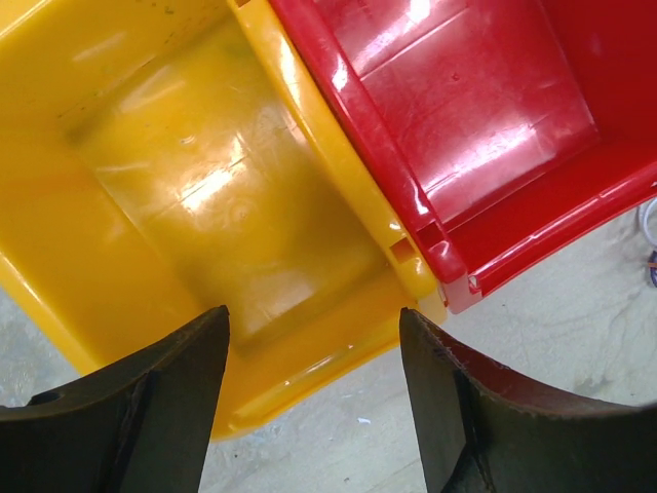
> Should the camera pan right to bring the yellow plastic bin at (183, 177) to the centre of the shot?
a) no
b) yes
a
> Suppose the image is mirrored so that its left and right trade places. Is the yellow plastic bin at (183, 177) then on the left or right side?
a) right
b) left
a
